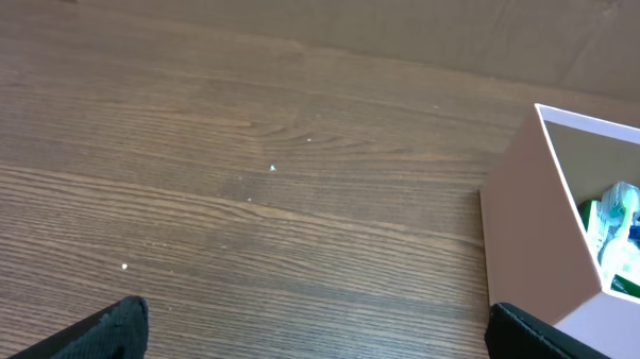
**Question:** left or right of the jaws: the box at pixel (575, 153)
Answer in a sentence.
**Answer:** Relative to my fingers, the box at pixel (575, 153) is on my right.

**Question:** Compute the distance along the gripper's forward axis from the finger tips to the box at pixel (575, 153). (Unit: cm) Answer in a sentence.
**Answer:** The fingertips would draw level with the box at pixel (575, 153) after a forward move of 21.7 centimeters.

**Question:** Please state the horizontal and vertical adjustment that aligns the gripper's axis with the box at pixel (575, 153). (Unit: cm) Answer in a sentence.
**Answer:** The sideways and vertical offset from the gripper's axis to the box at pixel (575, 153) is 22.6 centimeters right and 3.0 centimeters down.

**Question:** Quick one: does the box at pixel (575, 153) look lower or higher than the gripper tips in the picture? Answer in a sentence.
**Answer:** In the picture, the box at pixel (575, 153) appears higher than the gripper tips.

